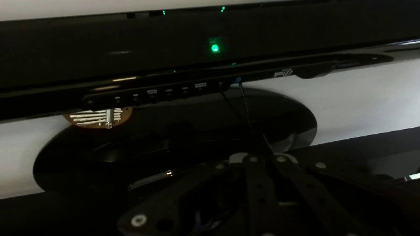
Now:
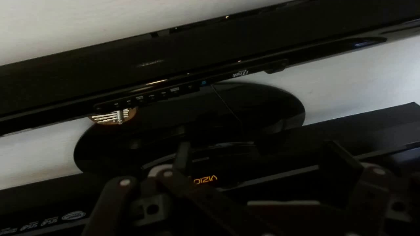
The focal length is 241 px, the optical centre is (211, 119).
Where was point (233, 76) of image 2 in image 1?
[274, 75]
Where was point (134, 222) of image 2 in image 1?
on the gripper
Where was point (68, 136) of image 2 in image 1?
[30, 141]
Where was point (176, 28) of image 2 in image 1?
[200, 9]
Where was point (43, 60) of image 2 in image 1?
[9, 25]
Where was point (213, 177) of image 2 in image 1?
hidden
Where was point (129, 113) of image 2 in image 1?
[122, 115]
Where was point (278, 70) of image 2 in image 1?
[320, 75]
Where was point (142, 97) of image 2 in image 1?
[156, 91]
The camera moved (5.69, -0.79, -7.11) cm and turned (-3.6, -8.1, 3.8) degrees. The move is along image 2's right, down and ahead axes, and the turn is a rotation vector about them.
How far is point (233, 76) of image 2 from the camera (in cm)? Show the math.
Same point in image 1: (274, 75)
Lens distortion: small
With the camera's turn undone = (274, 75) rotated by (3.6, 8.1, -3.8) degrees = (309, 51)
Parallax in x = 309 - 233 = 76 px
Pixels from centre = 309 - 211 = 98 px
Depth = (focal length * move right - pixels from centre * move ahead) / parallax = (241 * 5.69 - 98 * (-7.11)) / 76 = (1371.29 - (-696.78)) / 76 = 2068.07 / 76 = 27.2 cm
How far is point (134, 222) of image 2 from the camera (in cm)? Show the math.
Same point in image 1: it moves with the camera, so can't triangulate
Estimated depth: about 11.0 cm
